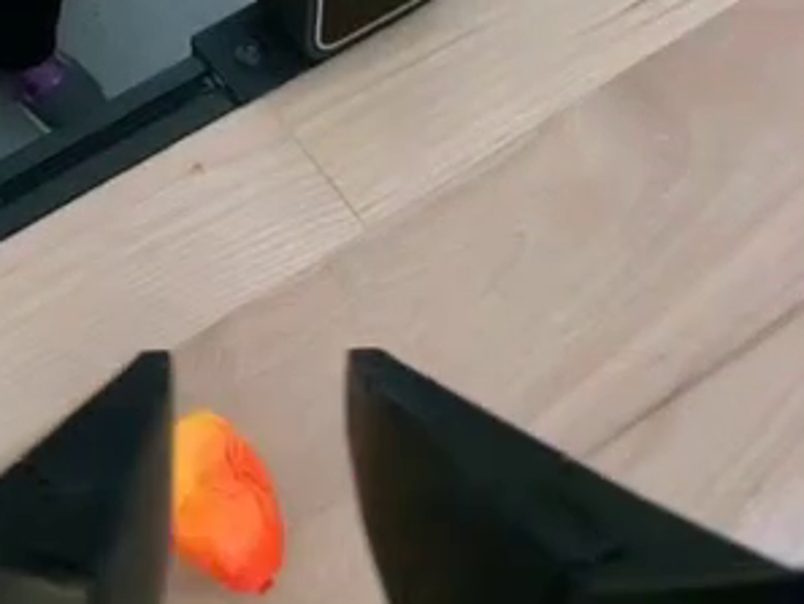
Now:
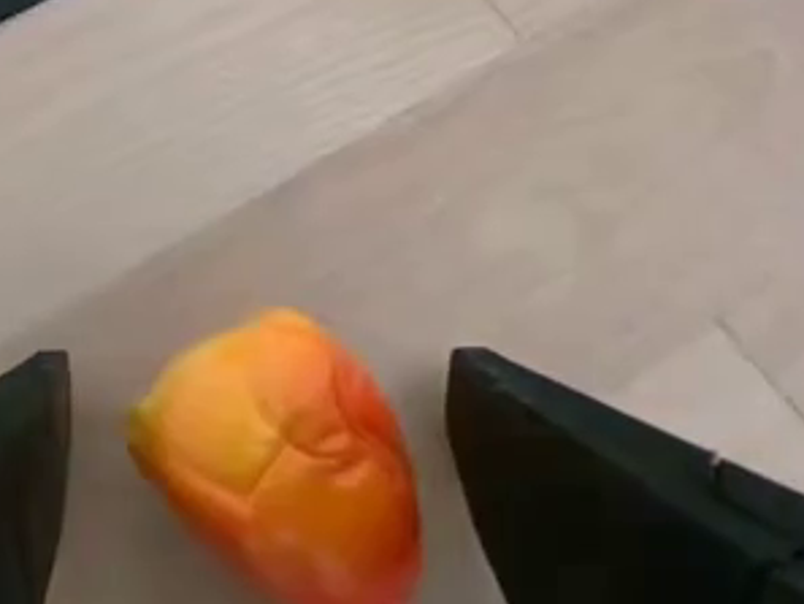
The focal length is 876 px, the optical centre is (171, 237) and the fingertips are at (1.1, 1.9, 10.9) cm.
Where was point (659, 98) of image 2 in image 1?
[451, 265]
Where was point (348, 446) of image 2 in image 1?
[234, 486]
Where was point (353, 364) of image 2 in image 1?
[240, 442]
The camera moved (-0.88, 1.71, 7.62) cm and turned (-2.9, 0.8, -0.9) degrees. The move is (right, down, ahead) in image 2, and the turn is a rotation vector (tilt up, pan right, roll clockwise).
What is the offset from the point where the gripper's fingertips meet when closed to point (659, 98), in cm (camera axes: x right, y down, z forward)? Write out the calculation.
Match in image 1: (451, 265)
Lens distortion: small
Corrected for the turn = (451, 265) rotated by (2.9, -0.8, 0.9) degrees = (437, 225)
Shift in x = 437 - 659 = -222 px
Pixels from centre = 437 - 171 = 266 px
Depth = (focal length · move right - pixels from centre · move ahead) / shift = (876 · (-0.88) - 266 · 7.62) / (-222) = (-770.88 - 2026.92) / (-222) = -2797.8 / (-222) = 12.6 cm
Right of the camera = (x - centre x) · depth / focal length = (659 - 171) · 12.6 / 876 = 7.0 cm
Down from the camera = (y - centre y) · depth / focal length = (98 - 237) · 12.6 / 876 = -2.0 cm
Offset = (right, down, depth) - fingertips = (7.0, -2.0, 12.6) - (1.1, 1.9, 10.9) = (5.9, -3.9, 1.7) cm
If I closed now, would that point be between the fingertips? no
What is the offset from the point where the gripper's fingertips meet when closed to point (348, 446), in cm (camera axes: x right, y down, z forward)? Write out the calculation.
Match in image 1: (234, 486)
Lens distortion: small
Corrected for the turn = (234, 486) rotated by (2.9, -0.8, 0.9) degrees = (217, 439)
Shift in x = 217 - 348 = -131 px
Pixels from centre = 217 - 171 = 46 px
Depth = (focal length · move right - pixels from centre · move ahead) / shift = (876 · (-0.88) - 46 · 7.62) / (-131) = (-770.88 - 350.52) / (-131) = -1121.4 / (-131) = 8.6 cm
Right of the camera = (x - centre x) · depth / focal length = (348 - 171) · 8.6 / 876 = 1.7 cm
Down from the camera = (y - centre y) · depth / focal length = (446 - 237) · 8.6 / 876 = 2.1 cm
Offset = (right, down, depth) - fingertips = (1.7, 2.1, 8.6) - (1.1, 1.9, 10.9) = (0.6, 0.2, -2.3) cm
If I closed now, would that point be between the fingertips? yes
